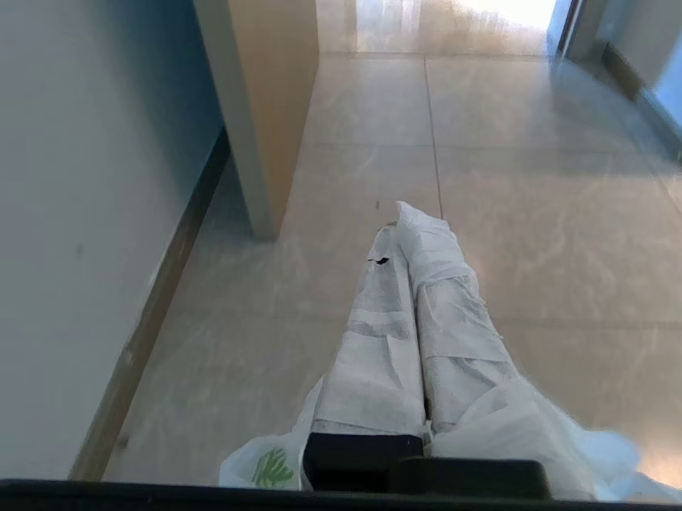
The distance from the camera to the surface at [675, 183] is 1.208 m.
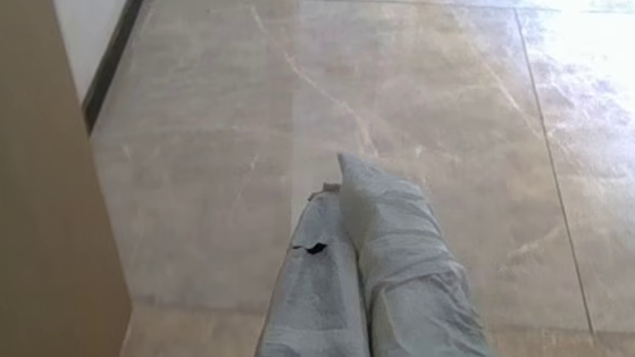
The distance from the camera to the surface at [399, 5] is 1.573 m.
